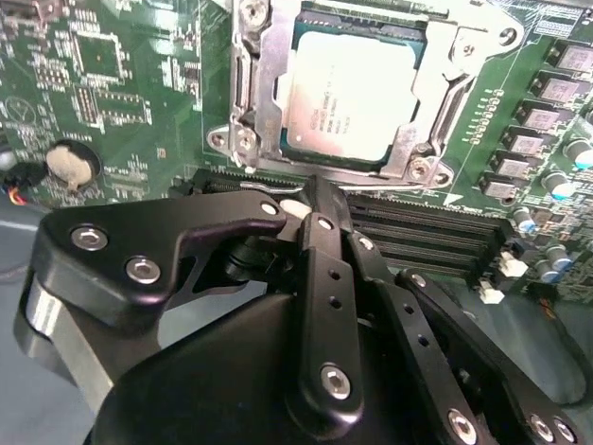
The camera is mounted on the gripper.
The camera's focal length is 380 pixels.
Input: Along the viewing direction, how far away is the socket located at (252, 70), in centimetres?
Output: Approximately 13.0 cm.
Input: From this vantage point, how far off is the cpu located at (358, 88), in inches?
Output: It's about 5.1 in away.
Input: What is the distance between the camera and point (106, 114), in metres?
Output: Roughly 0.154 m from the viewpoint.
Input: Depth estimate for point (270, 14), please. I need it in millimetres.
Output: Roughly 118 mm.
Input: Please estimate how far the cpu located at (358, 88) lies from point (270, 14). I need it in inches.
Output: The distance is about 1.5 in.
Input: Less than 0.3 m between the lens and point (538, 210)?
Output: Yes
